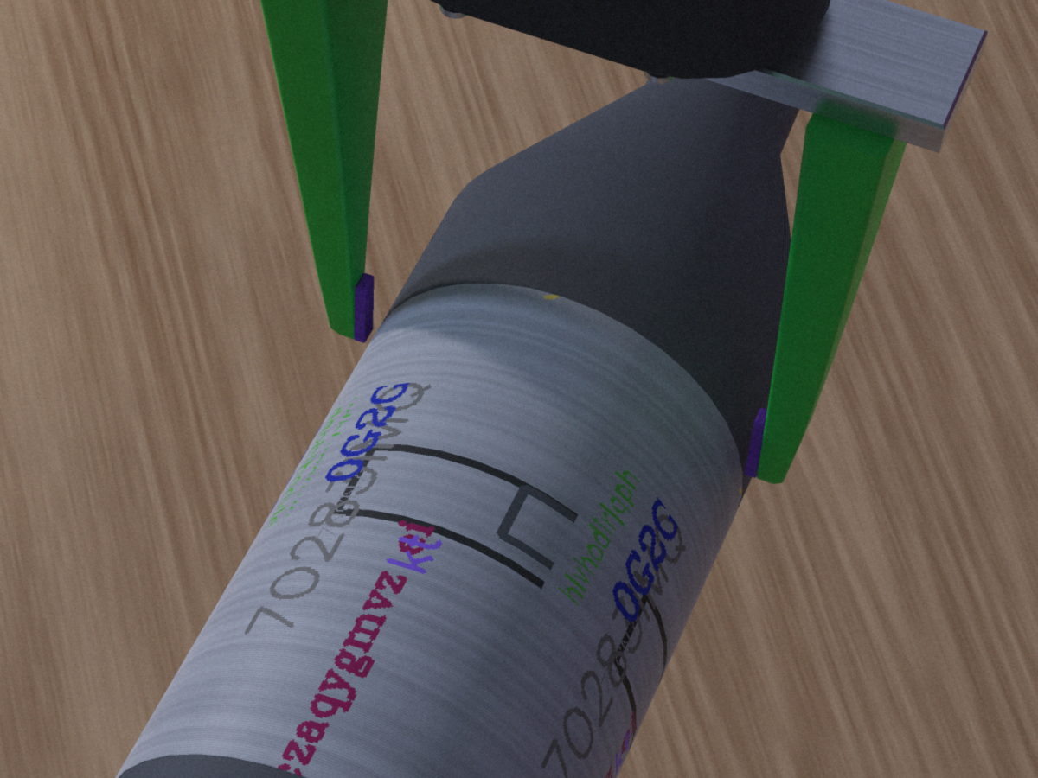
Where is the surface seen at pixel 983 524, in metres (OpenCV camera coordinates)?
(0.113, 0.033, 0.709)

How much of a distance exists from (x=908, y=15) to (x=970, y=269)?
30.5cm

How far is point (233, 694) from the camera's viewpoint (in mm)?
470

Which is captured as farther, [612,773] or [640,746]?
[640,746]

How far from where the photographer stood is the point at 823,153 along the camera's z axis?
17.69 inches

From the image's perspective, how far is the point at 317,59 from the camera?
483mm

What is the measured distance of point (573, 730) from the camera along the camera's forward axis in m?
0.48

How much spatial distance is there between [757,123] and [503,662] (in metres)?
0.15

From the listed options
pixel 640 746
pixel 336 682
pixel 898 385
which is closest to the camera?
pixel 336 682

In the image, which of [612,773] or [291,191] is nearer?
[612,773]

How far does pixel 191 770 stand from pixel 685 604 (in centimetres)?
10.4

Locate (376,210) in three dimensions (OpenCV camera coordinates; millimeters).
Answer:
(-37, -47, 760)

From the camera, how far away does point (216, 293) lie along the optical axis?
0.74 metres

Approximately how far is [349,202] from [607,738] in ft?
0.35

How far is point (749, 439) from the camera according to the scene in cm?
53.9

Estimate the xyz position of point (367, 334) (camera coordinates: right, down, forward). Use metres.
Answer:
(-0.029, -0.010, 0.551)

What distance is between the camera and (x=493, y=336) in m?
0.52

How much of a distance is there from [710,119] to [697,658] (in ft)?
0.53

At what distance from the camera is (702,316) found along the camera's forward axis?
531 mm

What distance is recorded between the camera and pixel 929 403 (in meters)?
0.73

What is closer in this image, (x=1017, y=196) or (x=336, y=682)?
(x=336, y=682)

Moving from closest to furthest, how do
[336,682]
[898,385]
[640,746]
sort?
[336,682] → [640,746] → [898,385]
